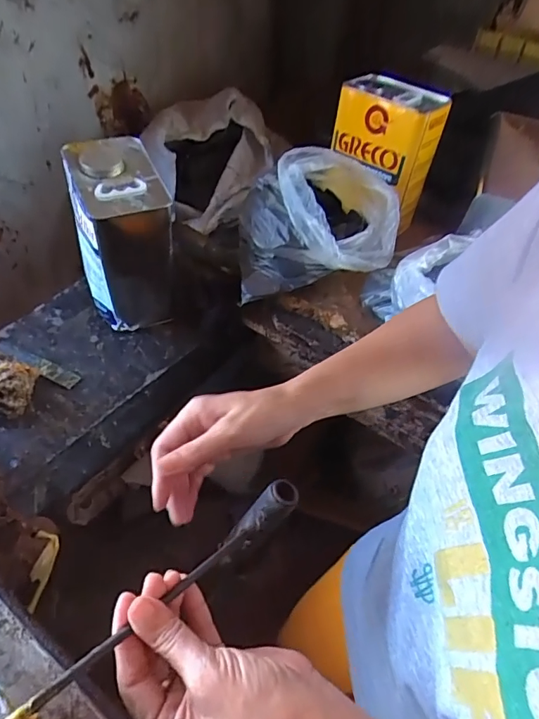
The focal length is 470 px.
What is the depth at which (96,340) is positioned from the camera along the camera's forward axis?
72.4 cm

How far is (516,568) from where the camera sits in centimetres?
23.3

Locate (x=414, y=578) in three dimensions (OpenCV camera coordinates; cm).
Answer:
(9.8, 14.9, 31.8)

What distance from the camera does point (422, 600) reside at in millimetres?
314

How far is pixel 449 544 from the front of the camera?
0.919 ft

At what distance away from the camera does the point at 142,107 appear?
45.49 inches

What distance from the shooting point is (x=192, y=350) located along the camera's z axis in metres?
0.751

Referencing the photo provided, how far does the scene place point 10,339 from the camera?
0.707 metres

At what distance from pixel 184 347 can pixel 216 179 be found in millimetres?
561

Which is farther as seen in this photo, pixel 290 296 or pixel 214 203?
pixel 214 203

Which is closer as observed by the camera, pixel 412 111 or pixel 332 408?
pixel 332 408

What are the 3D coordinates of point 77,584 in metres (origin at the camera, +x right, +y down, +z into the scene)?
(-0.483, 0.567, 1.177)

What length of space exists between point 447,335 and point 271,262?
1.098 ft

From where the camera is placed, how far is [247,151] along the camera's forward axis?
114.7 centimetres

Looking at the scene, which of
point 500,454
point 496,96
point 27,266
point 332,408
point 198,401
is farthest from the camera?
point 27,266

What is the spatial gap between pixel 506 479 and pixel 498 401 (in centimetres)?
4.6

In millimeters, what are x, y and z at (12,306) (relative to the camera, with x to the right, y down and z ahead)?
(-571, -118, 1039)

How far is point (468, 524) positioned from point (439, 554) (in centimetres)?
3.1

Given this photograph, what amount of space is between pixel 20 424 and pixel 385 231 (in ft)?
1.926

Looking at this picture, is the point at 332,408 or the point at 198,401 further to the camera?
the point at 332,408

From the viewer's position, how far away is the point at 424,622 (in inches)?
12.19

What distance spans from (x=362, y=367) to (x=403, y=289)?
0.862ft

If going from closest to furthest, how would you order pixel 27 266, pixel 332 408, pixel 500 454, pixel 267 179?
pixel 500 454
pixel 332 408
pixel 267 179
pixel 27 266
